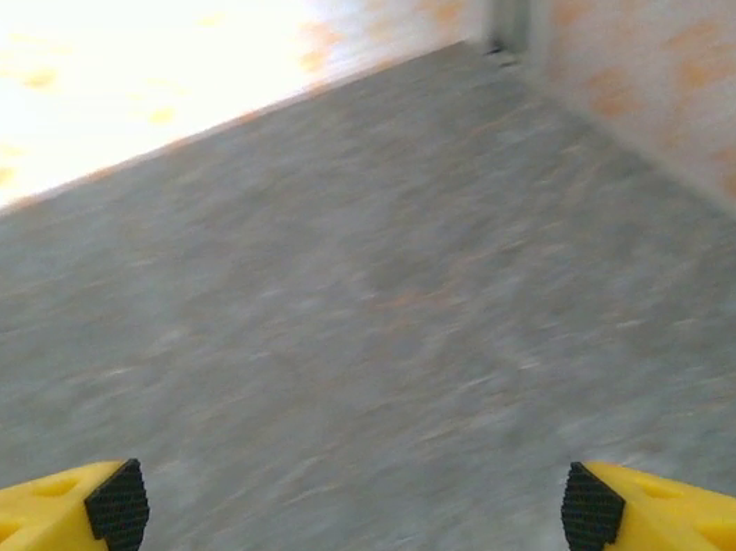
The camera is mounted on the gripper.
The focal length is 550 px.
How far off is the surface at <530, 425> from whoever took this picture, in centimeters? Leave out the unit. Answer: 26.3
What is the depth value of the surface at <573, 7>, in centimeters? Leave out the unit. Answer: 49.0
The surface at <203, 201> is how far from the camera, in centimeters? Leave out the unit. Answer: 42.2
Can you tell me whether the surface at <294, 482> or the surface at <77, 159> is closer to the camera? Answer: surface at <294, 482>
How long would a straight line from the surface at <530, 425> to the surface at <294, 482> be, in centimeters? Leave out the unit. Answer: 11.7
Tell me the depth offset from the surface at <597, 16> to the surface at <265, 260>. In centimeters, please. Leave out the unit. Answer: -10.3
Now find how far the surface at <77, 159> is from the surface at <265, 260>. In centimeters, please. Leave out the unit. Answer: 22.4
